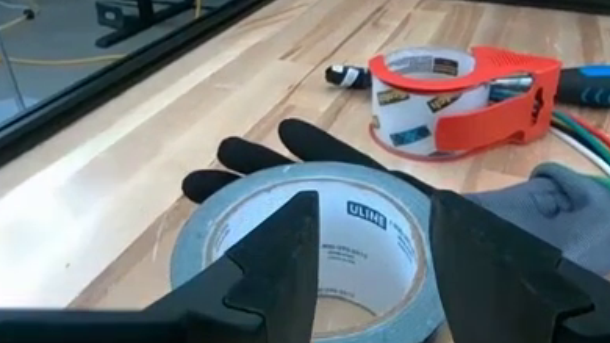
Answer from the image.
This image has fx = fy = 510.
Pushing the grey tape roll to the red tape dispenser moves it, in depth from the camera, farther
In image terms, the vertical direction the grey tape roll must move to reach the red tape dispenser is up.
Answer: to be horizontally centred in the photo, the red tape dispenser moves left.
